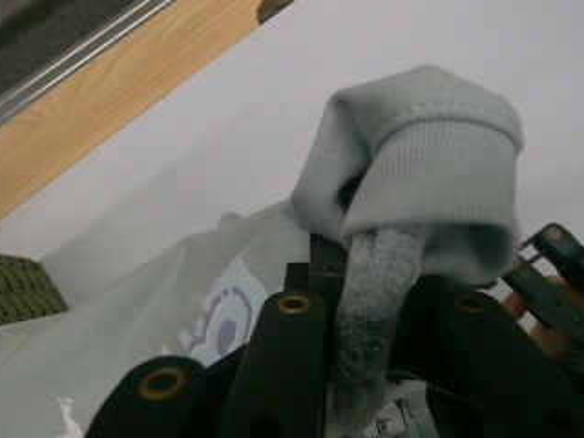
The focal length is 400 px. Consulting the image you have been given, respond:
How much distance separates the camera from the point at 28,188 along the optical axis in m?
0.389

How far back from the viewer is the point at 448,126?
71 millimetres

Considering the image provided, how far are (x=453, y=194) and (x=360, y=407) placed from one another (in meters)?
0.046

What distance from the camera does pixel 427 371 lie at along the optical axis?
0.077 metres

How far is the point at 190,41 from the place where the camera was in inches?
16.20

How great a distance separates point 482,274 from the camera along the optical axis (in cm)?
8.4

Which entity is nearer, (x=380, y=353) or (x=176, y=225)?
(x=380, y=353)

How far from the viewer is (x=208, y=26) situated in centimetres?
41.3

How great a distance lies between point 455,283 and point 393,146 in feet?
0.110

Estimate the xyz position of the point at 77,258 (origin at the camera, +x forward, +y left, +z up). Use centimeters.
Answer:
(34.8, 18.2, -3.4)

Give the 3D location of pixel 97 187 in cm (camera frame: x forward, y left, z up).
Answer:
(36.1, 17.1, 2.8)

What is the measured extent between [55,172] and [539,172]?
44.1 cm

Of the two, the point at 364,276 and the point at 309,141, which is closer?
the point at 364,276

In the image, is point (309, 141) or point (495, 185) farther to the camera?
point (309, 141)

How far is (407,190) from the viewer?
72mm

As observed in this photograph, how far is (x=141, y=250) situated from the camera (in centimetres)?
34.4

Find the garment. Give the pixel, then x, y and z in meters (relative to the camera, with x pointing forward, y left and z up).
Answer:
(422, 154), at (0.072, -0.024, 0.012)

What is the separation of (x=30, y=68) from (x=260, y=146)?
1094mm
